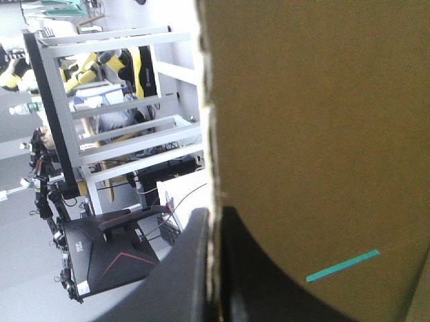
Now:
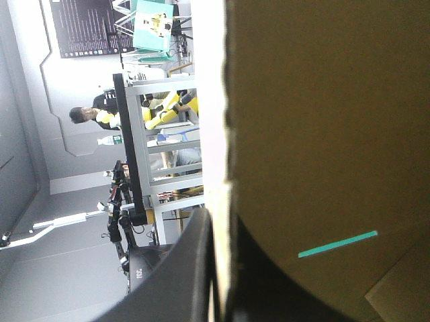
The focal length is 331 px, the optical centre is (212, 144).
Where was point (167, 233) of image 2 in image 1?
[101, 202]
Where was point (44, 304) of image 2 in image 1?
out of view
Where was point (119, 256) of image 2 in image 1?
[52, 231]
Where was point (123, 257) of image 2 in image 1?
[57, 232]
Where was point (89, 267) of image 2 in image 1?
[13, 244]
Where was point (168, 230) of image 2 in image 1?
[101, 199]
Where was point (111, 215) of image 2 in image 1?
[38, 191]
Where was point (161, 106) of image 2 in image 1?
[76, 66]
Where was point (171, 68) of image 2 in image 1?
[80, 20]
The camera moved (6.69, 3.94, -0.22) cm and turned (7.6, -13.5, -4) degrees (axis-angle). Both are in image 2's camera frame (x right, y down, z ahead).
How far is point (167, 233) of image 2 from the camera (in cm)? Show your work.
In image 1: (101, 202)
Lens distortion: small
Corrected for the turn = (101, 202) rotated by (-7.6, 13.5, 4) degrees = (176, 239)
Disparity in x = 176 − 167 = 9 px, too small to triangulate
Depth by eye ≈ 217.2 cm
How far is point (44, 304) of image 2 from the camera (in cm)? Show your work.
In image 1: out of view, so can't triangulate
Depth by eye ≈ 313.6 cm
